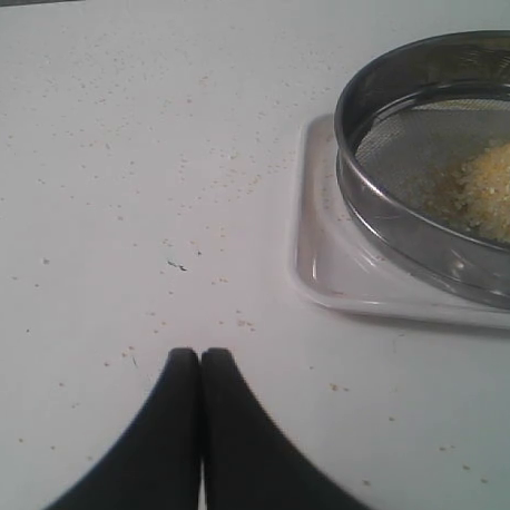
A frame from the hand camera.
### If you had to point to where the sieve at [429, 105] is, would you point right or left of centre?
Right

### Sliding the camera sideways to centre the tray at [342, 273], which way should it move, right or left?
Right

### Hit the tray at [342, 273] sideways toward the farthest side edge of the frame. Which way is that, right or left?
Left

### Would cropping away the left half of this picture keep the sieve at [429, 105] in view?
Yes

